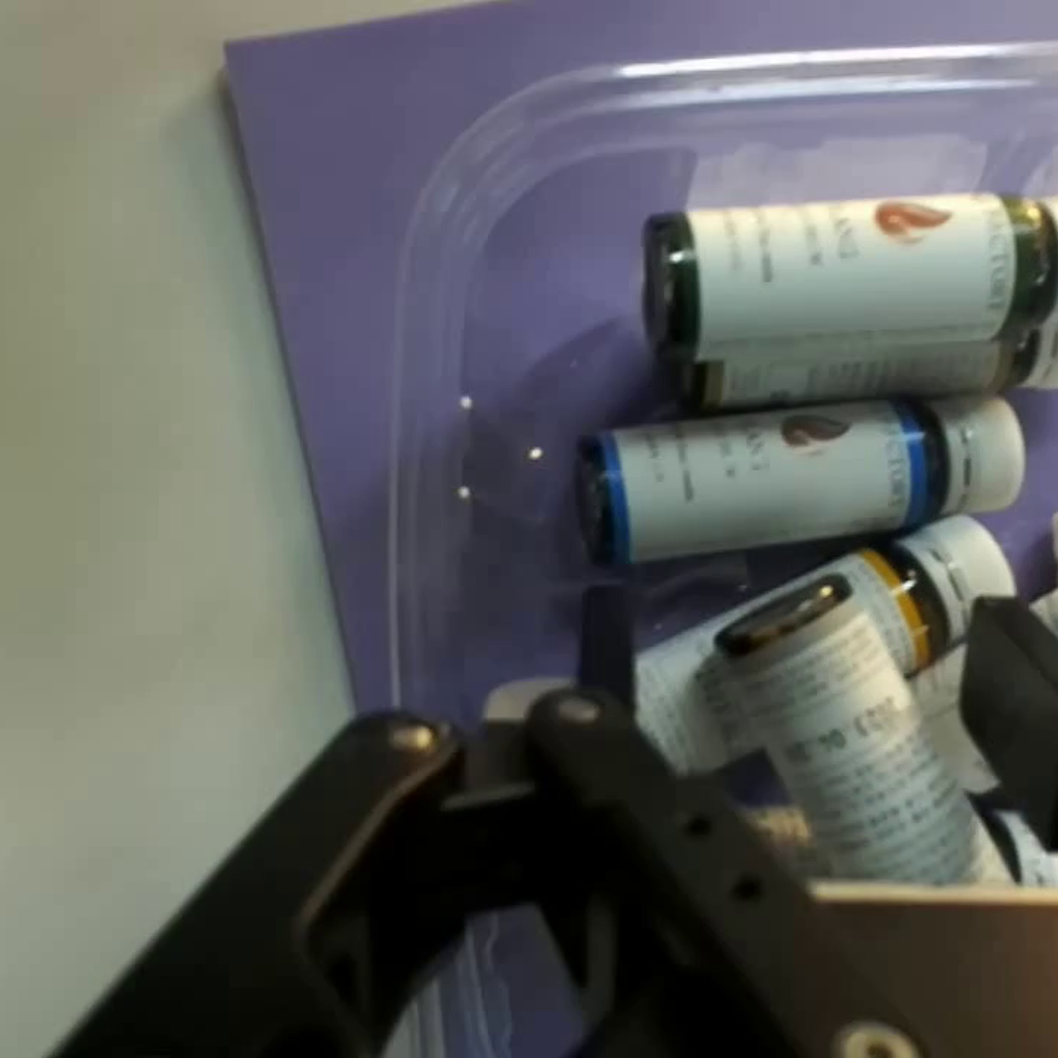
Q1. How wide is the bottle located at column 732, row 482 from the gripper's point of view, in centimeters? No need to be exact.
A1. roughly 2 centimeters

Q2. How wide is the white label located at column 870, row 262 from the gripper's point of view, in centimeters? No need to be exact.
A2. roughly 2 centimeters

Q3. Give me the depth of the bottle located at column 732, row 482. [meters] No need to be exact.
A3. It's roughly 0.18 meters from the lens.

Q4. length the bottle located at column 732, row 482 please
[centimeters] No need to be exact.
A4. Roughly 8 centimeters at its longest.

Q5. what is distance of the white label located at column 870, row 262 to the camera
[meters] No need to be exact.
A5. It's roughly 0.17 meters from the lens.

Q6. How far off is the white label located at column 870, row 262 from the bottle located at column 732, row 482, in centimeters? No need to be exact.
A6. 4 centimeters

